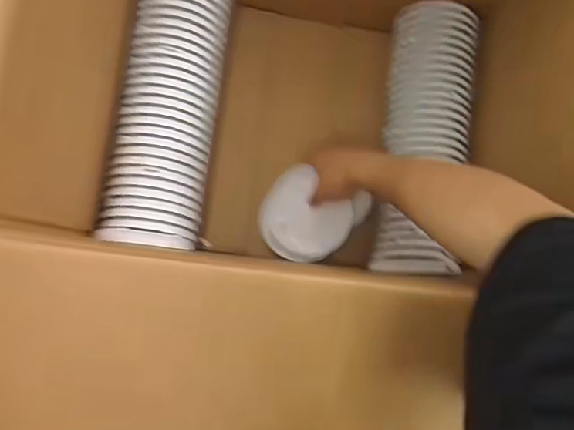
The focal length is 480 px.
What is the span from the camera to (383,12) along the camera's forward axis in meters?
0.656

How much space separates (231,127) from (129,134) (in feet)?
0.544

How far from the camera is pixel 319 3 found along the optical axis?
679 mm

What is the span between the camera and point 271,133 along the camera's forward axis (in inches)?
26.99

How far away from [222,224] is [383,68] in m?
0.311

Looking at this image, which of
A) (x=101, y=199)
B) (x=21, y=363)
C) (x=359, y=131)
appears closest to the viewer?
(x=21, y=363)

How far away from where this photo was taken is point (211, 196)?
68.2 centimetres

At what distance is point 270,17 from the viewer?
69.3cm

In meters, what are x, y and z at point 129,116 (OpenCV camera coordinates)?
(-0.181, -0.114, 0.565)

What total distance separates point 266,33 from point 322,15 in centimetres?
8.4

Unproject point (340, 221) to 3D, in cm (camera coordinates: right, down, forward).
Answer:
(7.1, 0.9, 62.6)

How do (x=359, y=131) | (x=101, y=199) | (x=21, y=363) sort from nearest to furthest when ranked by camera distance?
(x=21, y=363), (x=101, y=199), (x=359, y=131)

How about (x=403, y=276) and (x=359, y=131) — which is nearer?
(x=403, y=276)

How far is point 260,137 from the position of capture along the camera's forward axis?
68.7 cm

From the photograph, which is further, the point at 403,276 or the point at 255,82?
the point at 255,82

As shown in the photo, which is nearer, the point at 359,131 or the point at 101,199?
the point at 101,199

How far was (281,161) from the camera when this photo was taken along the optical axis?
0.679 metres

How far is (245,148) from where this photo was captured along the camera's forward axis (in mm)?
686

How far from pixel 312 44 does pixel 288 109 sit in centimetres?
10.0

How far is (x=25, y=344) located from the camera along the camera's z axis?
343mm

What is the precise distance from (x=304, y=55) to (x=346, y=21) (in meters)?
0.076

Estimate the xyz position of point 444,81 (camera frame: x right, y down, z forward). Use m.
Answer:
(0.198, -0.168, 0.591)

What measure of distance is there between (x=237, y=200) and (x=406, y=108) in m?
0.263
